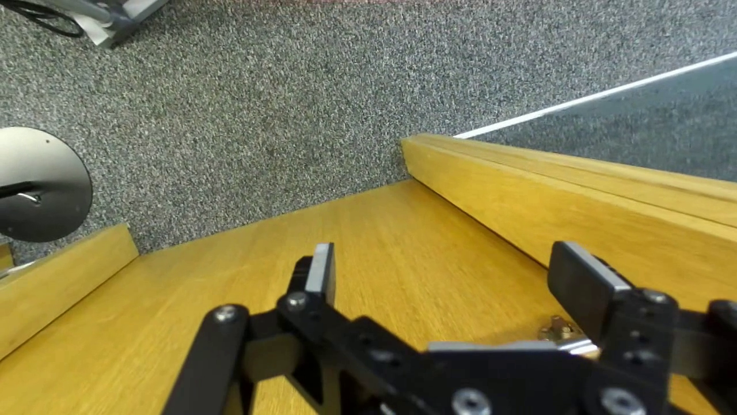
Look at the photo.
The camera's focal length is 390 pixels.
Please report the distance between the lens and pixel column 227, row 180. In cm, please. 122.6cm
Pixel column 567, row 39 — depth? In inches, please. 48.4in
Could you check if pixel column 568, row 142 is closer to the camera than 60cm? Nope
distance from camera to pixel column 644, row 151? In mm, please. 1258mm
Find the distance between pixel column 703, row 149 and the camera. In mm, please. 1271mm
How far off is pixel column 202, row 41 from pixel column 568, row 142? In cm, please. 114.1cm
